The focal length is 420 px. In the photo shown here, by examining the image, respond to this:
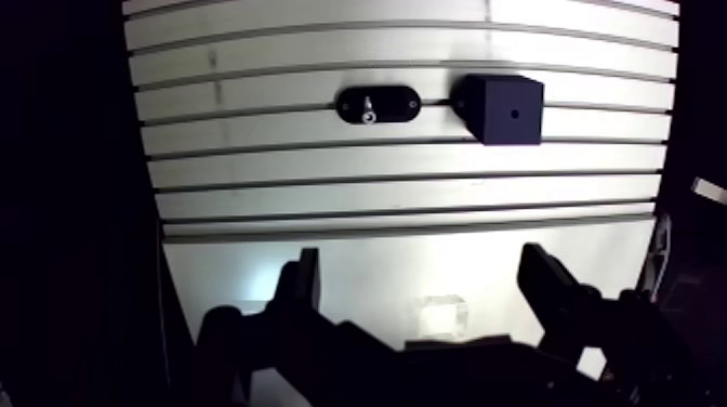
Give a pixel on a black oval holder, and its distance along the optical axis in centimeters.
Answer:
(375, 106), 49.0 centimeters

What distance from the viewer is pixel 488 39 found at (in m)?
0.468

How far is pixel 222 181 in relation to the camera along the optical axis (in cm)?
55.0

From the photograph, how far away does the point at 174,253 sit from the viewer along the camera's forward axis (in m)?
0.583

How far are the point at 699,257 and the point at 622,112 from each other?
6.927ft

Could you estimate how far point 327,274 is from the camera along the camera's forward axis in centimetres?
60.3

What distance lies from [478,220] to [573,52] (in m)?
0.275

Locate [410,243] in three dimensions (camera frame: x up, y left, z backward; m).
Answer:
(-0.049, -0.087, -0.574)

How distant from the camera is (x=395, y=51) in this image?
47.8cm

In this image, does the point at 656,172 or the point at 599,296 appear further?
the point at 656,172

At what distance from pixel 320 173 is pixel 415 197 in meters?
0.132

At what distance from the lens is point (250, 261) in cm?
58.7

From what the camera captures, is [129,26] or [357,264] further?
[357,264]

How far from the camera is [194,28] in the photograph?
1.521 feet

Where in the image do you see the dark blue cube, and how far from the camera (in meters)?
(503, 107), 0.436 meters

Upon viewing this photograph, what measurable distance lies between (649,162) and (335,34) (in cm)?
51.7

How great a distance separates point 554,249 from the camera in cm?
58.1

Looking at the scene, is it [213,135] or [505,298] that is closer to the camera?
[213,135]

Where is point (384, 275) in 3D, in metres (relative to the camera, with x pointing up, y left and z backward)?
(-0.098, -0.053, -0.598)

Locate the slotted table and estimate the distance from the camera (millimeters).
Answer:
(325, 195), 559 millimeters
